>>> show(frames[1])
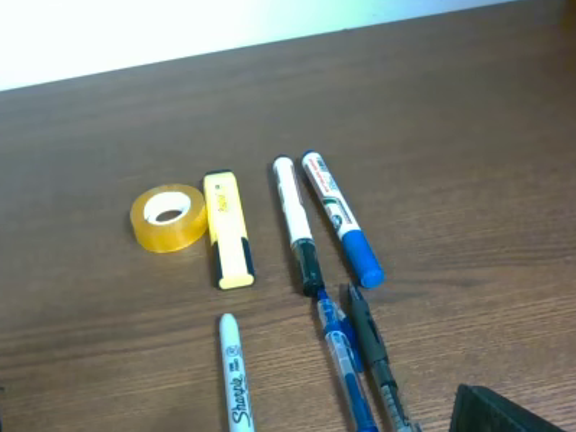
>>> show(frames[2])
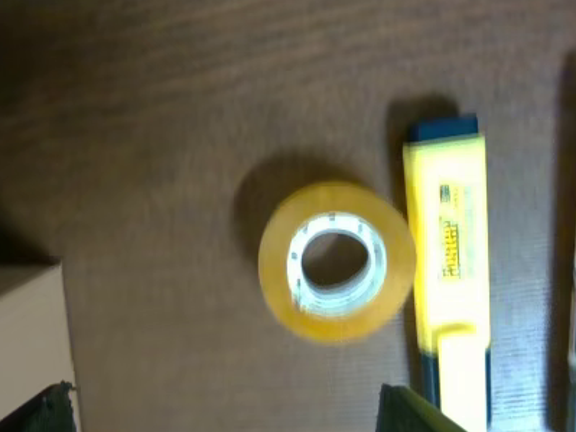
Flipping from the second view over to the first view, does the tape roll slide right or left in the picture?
left
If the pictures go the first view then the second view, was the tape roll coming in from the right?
no
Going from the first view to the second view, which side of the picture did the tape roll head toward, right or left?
right
